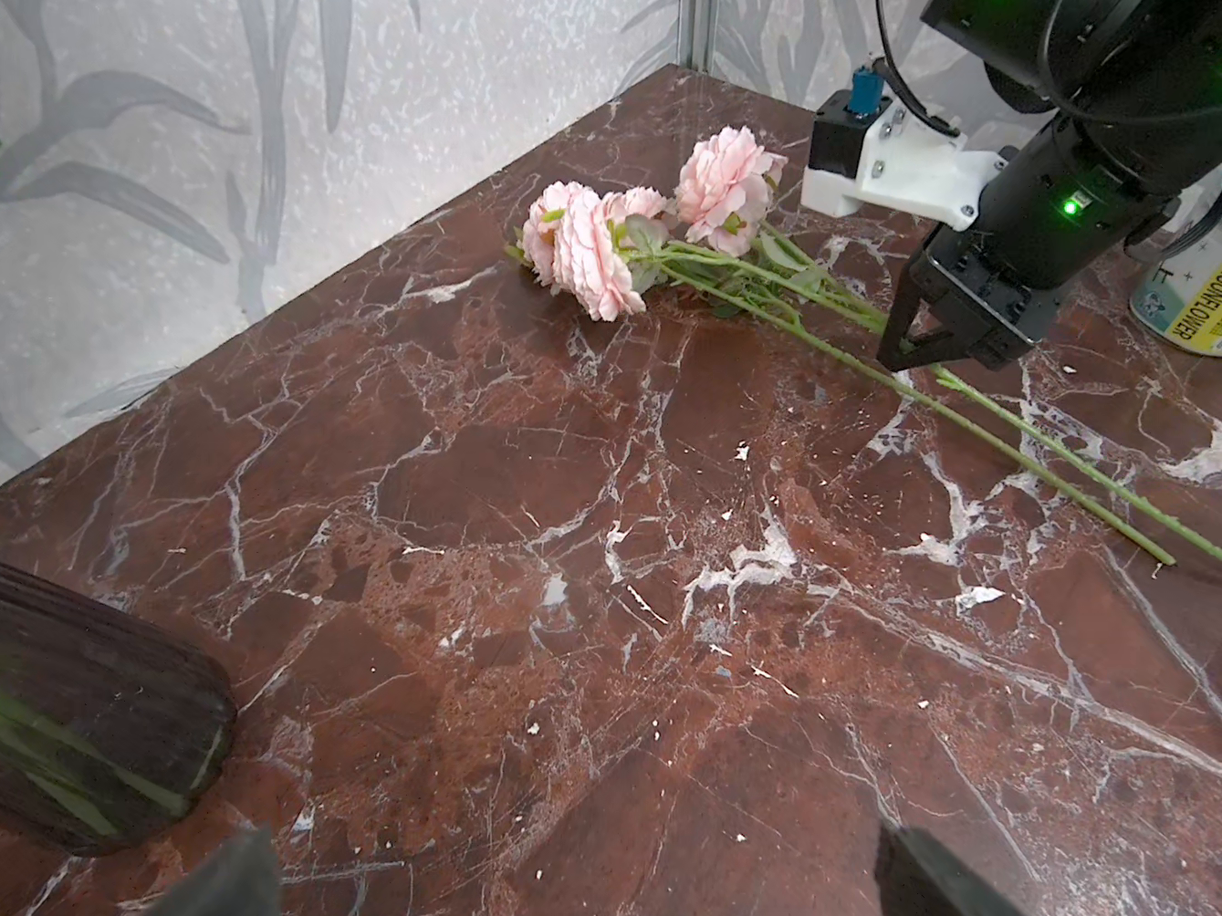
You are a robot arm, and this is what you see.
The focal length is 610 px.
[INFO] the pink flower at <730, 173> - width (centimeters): 6.5
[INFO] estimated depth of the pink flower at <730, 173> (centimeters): 41.4
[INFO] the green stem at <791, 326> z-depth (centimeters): 46.5
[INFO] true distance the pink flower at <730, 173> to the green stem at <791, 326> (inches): 4.4
